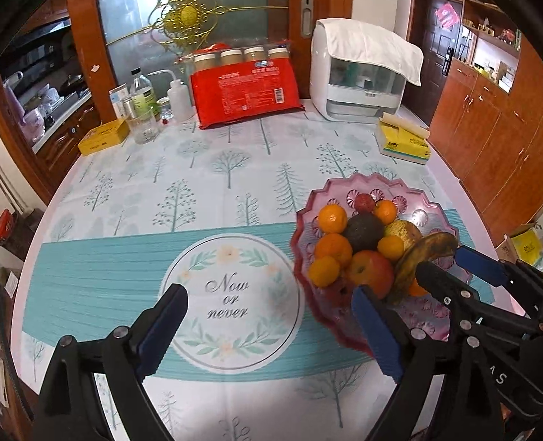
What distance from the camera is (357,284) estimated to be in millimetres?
240

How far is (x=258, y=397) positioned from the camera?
0.658 feet

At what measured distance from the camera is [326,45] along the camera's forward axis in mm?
371

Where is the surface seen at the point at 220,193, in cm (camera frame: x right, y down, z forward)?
(-9.2, -4.9, 39.3)

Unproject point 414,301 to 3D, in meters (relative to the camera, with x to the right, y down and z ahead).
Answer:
(0.205, 0.114, 0.252)

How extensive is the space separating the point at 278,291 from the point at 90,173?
593 mm

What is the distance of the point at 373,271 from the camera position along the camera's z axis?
237 mm

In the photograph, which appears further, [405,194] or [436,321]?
[405,194]

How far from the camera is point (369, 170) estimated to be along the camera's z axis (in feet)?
1.426

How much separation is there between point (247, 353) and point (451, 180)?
1.998 feet

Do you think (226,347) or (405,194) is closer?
(226,347)

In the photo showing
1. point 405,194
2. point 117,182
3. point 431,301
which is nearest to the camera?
point 431,301

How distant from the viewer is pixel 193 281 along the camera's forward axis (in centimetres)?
29.3

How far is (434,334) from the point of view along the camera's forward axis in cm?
18.5

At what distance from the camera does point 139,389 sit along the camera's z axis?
42 mm

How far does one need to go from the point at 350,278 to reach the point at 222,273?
174 mm

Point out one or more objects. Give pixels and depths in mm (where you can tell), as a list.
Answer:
- dark avocado [363, 231]: 275 mm
- red apple [371, 272]: 237 mm
- browned banana [424, 251]: 225 mm
- pink scalloped glass plate [334, 326]

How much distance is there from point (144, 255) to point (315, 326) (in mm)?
281
